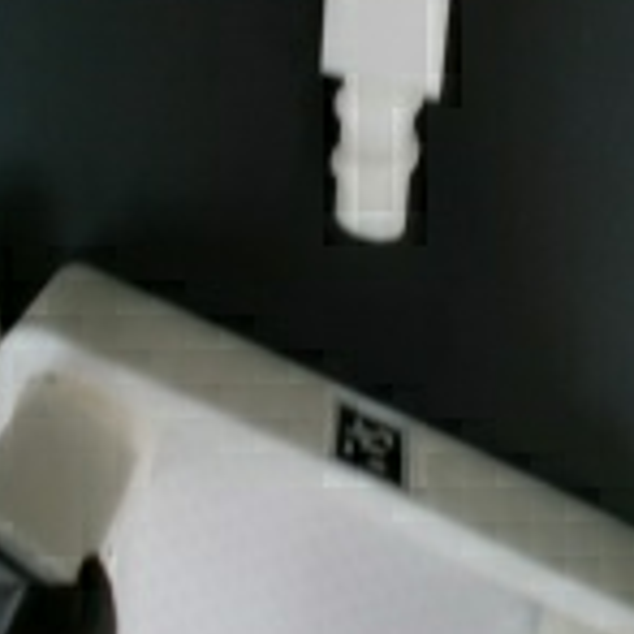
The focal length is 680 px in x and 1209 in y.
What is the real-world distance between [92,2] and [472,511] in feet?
0.459

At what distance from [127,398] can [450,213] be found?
0.327 feet

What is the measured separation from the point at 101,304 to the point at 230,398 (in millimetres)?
43

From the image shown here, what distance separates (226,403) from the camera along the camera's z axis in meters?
0.201

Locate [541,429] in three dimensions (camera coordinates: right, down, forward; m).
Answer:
(0.072, 0.020, 0.216)

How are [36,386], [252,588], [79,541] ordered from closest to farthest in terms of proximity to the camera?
[79,541] → [36,386] → [252,588]

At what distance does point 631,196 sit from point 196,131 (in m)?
0.132

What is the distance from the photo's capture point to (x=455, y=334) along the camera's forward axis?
0.212 meters

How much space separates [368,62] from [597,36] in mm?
72

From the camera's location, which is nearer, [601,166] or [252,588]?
[601,166]

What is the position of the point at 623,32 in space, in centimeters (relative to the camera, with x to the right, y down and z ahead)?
(8.8, -4.6, 19.0)

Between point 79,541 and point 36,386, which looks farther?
point 36,386

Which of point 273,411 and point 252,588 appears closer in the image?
point 273,411

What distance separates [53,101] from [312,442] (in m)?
0.097

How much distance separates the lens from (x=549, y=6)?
0.625 ft

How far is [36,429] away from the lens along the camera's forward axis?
0.605 ft

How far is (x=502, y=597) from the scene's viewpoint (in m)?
0.227

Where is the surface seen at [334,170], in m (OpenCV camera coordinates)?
(0.005, -0.023, 0.188)

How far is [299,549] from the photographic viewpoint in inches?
9.11

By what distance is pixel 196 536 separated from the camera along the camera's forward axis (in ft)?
0.769

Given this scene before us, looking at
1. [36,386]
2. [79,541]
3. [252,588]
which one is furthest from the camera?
[252,588]

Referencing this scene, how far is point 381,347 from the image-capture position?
0.708ft

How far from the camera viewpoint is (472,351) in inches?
8.39
